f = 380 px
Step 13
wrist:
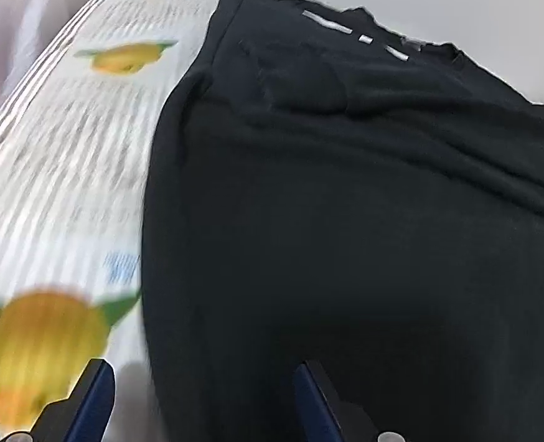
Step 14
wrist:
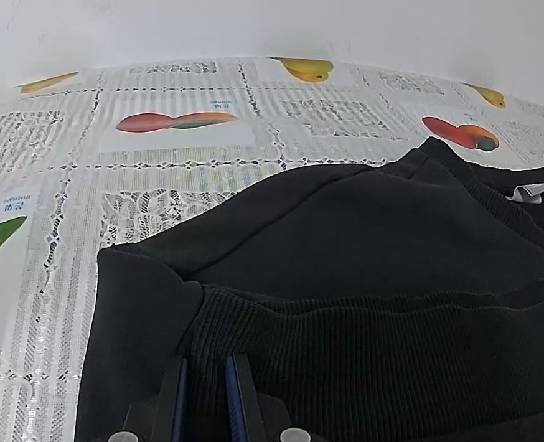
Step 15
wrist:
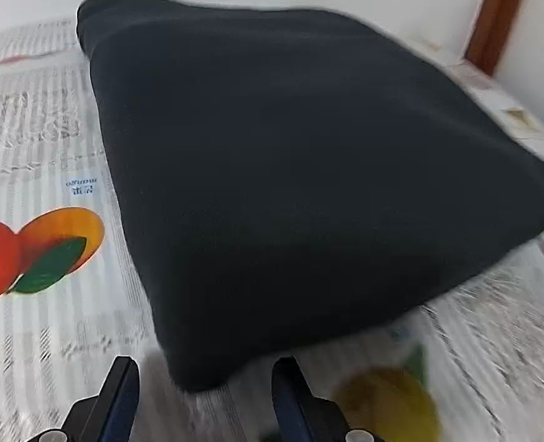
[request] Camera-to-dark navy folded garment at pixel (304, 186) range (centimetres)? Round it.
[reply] 14 centimetres
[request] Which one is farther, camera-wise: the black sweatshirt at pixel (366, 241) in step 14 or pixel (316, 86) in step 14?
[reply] Pixel (316, 86) in step 14
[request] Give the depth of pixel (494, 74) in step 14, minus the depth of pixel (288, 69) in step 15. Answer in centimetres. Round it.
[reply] 22 centimetres
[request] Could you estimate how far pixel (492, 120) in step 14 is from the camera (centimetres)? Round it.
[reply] 34 centimetres
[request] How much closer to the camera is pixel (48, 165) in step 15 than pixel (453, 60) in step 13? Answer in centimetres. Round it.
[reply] 29 centimetres
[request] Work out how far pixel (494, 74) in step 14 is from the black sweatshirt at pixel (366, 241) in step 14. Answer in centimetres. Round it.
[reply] 42 centimetres
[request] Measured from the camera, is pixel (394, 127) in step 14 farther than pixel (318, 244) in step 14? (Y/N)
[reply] Y
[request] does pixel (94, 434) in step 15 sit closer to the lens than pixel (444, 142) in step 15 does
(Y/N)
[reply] Y
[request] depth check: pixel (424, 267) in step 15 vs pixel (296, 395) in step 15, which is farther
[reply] Pixel (424, 267) in step 15
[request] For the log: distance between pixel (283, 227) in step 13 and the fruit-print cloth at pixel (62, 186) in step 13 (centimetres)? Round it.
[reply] 11 centimetres
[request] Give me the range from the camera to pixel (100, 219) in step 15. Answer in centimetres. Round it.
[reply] 17 centimetres
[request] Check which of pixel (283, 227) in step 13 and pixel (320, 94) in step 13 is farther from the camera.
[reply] Pixel (320, 94) in step 13
